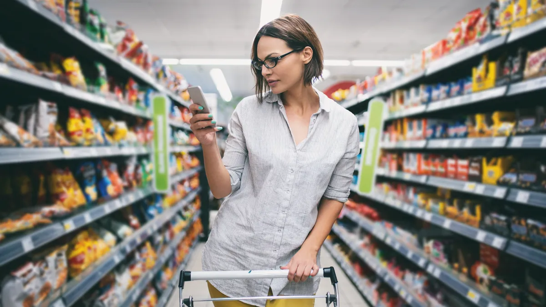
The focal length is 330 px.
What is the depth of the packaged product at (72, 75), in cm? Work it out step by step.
Endpoints: (70, 57), (82, 90)
Physical size ≈ 18.2 cm
Size in the image = √((82 − 70)² + (90 − 57)²) = 35 px
Distance = focal length × physical size / size in the image = 330 × 18.2 / 35 = 171.6 cm
